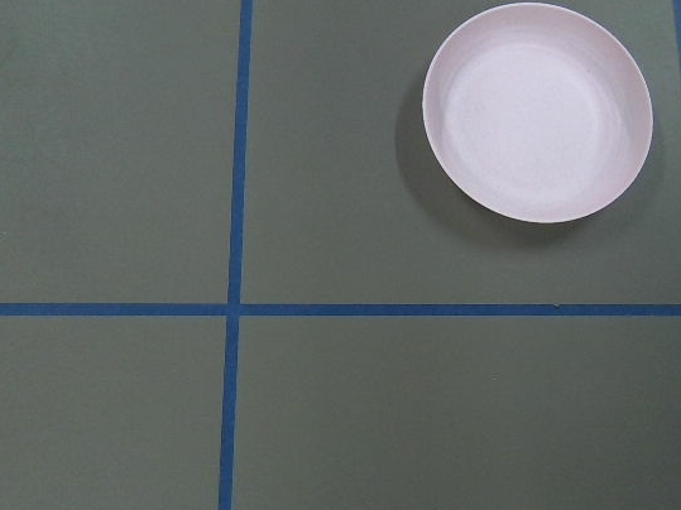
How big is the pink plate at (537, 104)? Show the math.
Physical size ≈ 19.8 cm
Edges: (423, 112), (651, 112)
Apparent size = 651 − 423 = 228 px
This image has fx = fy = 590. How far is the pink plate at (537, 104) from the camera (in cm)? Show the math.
Depth = focal length × physical size ÷ apparent size = 590 × 19.8 ÷ 228 = 51.2 cm
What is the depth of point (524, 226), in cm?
50.7
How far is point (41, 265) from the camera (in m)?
0.470
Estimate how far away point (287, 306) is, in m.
0.480
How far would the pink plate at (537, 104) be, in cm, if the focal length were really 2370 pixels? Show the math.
Depth = focal length × physical size ÷ apparent size = 2370 × 19.8 ÷ 228 = 205.8 cm
